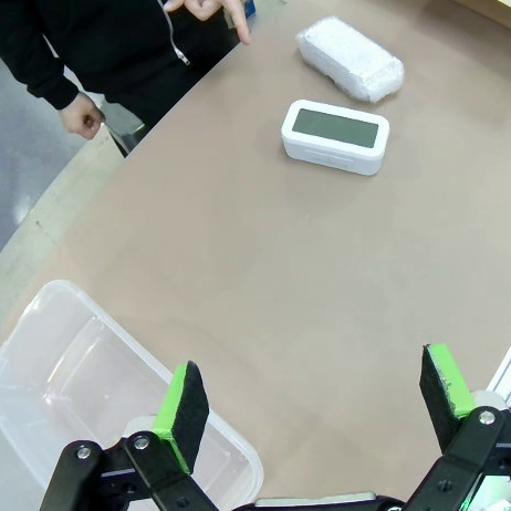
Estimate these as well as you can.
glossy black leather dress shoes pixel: Glossy black leather dress shoes not visible
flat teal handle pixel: Flat teal handle not found
